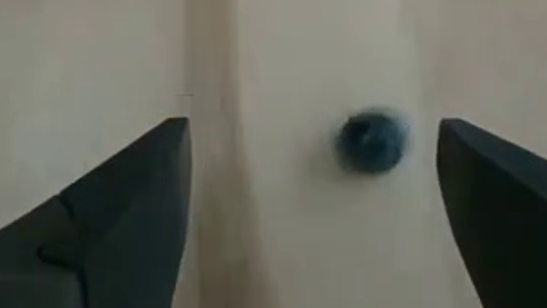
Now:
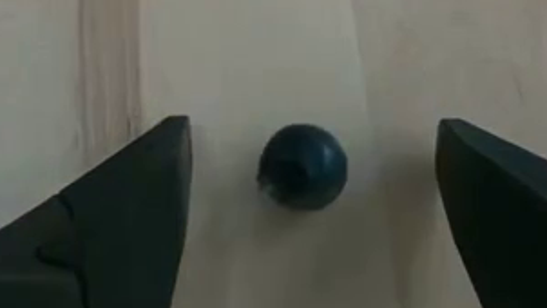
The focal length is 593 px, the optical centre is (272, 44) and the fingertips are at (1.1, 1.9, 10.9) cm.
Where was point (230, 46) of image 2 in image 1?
[308, 51]
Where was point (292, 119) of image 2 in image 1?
[360, 108]
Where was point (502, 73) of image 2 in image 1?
[526, 81]
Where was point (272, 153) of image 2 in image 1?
[345, 132]
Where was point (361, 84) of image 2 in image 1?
[410, 84]
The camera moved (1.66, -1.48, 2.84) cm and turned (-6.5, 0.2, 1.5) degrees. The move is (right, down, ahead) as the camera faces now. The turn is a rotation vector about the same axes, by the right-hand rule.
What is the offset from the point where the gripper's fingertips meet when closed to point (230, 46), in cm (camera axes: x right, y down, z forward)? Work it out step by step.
Match in image 1: (308, 51)
Lens distortion: small
Corrected for the turn = (308, 51) rotated by (6.5, -0.2, -1.5) degrees = (305, -17)
Parallax in x = 305 − 230 = 75 px
Pixels from centre = 305 − 272 = 33 px
Depth = (focal length × move right − pixels from centre × move ahead) / parallax = (593 × 1.66 − 33 × 2.84) / 75 = (984.38 − 93.72) / 75 = 890.66 / 75 = 11.9 cm
Right of the camera = (x − centre x) × depth / focal length = (230 − 272) × 11.9 / 593 = -0.8 cm
Down from the camera = (y − centre y) × depth / focal length = (46 − 44) × 11.9 / 593 = 0.0 cm
Offset = (right, down, depth) − fingertips = (-0.8, 0.0, 11.9) − (1.1, 1.9, 10.9) = (-1.9, -1.9, 1.0) cm
Would the fingertips close on that exact spot? no
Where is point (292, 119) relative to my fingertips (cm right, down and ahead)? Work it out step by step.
Match in image 1: (360, 108)
Lens distortion: small
Corrected for the turn = (360, 108) rotated by (6.5, -0.2, -1.5) degrees = (358, 38)
Parallax in y = 38 − 119 = -81 px
Pixels from centre = 38 − 44 = -6 px
Depth = (focal length × move down − pixels from centre × move ahead) / parallax = (593 × (-1.48) − (-6) × 2.84) / (-81) = (-877.64 − (-17.04)) / (-81) = -860.6 / (-81) = 10.6 cm
Right of the camera = (x − centre x) × depth / focal length = (292 − 272) × 10.6 / 593 = 0.4 cm
Down from the camera = (y − centre y) × depth / focal length = (119 − 44) × 10.6 / 593 = 1.3 cm
Offset = (right, down, depth) − fingertips = (0.4, 1.3, 10.6) − (1.1, 1.9, 10.9) = (-0.7, -0.6, -0.3) cm
Would the fingertips close on that exact spot? yes
